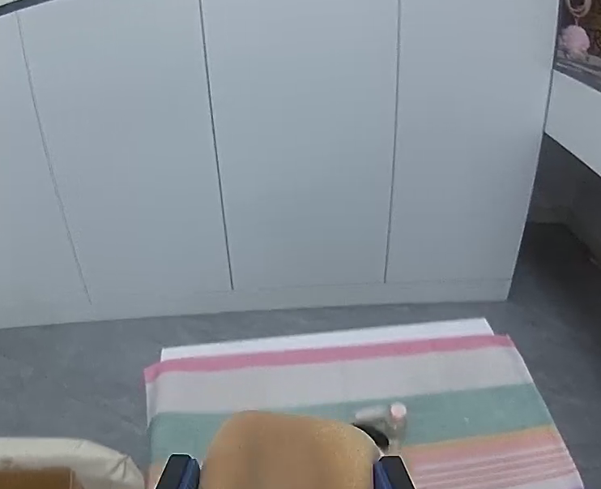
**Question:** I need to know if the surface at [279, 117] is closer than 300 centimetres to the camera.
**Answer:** Yep.

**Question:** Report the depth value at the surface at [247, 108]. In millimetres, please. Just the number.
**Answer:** 1231

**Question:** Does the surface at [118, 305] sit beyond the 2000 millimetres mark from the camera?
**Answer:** Nope.

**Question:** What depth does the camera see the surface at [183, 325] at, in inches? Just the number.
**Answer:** 59.2

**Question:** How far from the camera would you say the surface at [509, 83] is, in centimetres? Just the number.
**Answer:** 121.2

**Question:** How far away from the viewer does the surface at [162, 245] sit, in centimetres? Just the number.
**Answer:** 141.7

